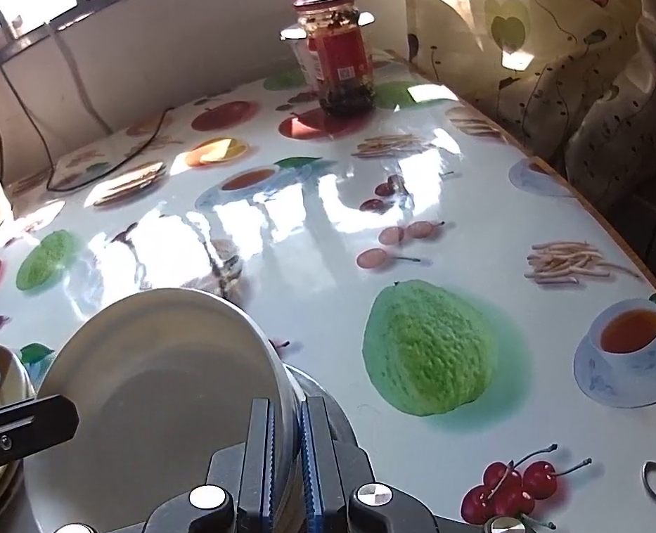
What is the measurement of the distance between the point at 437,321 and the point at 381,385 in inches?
2.03

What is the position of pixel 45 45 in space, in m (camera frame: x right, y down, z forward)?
(-0.437, -0.369, 0.517)

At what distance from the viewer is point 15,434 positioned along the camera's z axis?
0.349ft

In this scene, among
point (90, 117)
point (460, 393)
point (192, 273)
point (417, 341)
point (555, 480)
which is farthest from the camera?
point (90, 117)

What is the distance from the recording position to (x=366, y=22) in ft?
1.523

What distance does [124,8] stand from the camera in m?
0.525

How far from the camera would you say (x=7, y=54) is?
0.503m

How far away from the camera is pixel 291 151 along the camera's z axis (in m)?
0.419

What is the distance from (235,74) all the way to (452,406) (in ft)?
1.982

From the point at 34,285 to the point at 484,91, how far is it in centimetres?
60.0

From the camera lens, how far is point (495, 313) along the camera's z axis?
0.237 meters

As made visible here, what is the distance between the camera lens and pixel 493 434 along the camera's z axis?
7.38 inches

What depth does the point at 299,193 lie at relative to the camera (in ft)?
1.184

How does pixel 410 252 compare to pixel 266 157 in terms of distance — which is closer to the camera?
pixel 410 252

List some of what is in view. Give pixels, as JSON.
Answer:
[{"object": "darker bowl", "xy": [336, 420]}]

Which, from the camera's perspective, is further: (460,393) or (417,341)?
(417,341)

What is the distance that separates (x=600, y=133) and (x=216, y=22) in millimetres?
563

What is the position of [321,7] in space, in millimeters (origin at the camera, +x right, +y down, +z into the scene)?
(0, -256, 372)
